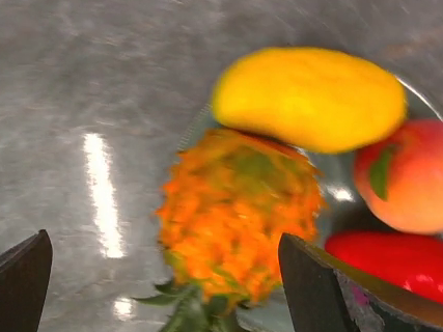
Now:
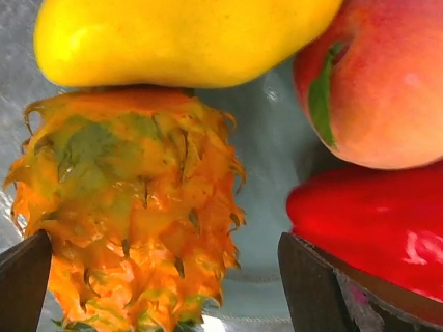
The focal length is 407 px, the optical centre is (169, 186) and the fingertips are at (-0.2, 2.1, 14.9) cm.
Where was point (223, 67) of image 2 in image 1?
[326, 139]
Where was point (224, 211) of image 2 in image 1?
[305, 233]
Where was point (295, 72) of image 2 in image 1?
[356, 159]
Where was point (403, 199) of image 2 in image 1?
[410, 250]
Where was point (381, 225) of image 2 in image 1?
[392, 264]
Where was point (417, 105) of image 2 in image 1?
[437, 190]
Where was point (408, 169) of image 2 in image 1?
[415, 234]
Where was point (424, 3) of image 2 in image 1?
out of view
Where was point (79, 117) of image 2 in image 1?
[247, 147]
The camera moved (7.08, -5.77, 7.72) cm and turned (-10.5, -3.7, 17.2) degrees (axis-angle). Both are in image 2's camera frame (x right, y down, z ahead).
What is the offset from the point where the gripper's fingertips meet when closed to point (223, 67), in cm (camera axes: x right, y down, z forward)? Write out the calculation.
Same point in image 1: (326, 139)
Lens distortion: small
Without the rotation = (326, 139) rotated by (10.5, 3.7, -17.2) degrees = (331, 7)
Disparity in x = 331 - 223 = 108 px
Pixels from centre = 331 - 169 = 162 px
Depth = (focal length · move right - pixels from centre · move ahead) / disparity = (407 · 7.08 - 162 · 7.72) / 108 = (2881.56 - 1250.64) / 108 = 1630.92 / 108 = 15.1 cm
Right of the camera = (x - centre x) · depth / focal length = (223 - 169) · 15.1 / 407 = 2.0 cm
Down from the camera = (y - centre y) · depth / focal length = (67 - 186) · 15.1 / 407 = -4.4 cm
Offset = (right, down, depth) - fingertips = (2.0, -4.4, 15.1) - (-0.2, 2.1, 14.9) = (2.2, -6.5, 0.2) cm
If I closed now, would that point be between the fingertips? no
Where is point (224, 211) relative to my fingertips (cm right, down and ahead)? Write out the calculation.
Same point in image 1: (305, 233)
Lens distortion: small
Without the rotation = (305, 233) rotated by (10.5, 3.7, -17.2) degrees = (332, 112)
Disparity in x = 332 - 224 = 108 px
Pixels from centre = 332 - 169 = 163 px
Depth = (focal length · move right - pixels from centre · move ahead) / disparity = (407 · 7.08 - 163 · 7.72) / 108 = (2881.56 - 1258.36) / 108 = 1623.2 / 108 = 15.0 cm
Right of the camera = (x - centre x) · depth / focal length = (224 - 169) · 15.0 / 407 = 2.0 cm
Down from the camera = (y - centre y) · depth / focal length = (211 - 186) · 15.0 / 407 = 0.9 cm
Offset = (right, down, depth) - fingertips = (2.0, 0.9, 15.0) - (-0.2, 2.1, 14.9) = (2.2, -1.2, 0.1) cm
If I closed now, would that point be between the fingertips? maybe
